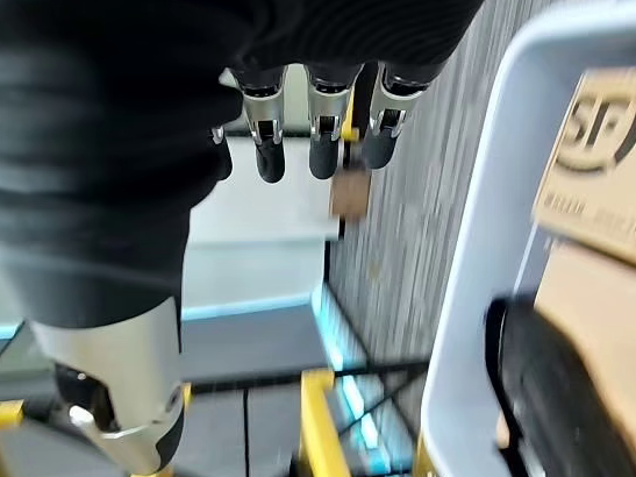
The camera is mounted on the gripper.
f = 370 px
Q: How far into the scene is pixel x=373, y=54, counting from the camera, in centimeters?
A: around 8.8 centimeters
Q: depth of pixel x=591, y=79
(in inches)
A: around 11.7 inches
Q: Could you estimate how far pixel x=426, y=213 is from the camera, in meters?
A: around 1.230 meters
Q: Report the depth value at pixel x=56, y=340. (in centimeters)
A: around 8.1 centimeters
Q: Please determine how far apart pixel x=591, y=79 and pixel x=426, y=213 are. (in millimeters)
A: around 945 millimeters
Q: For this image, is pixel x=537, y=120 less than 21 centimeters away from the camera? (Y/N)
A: N
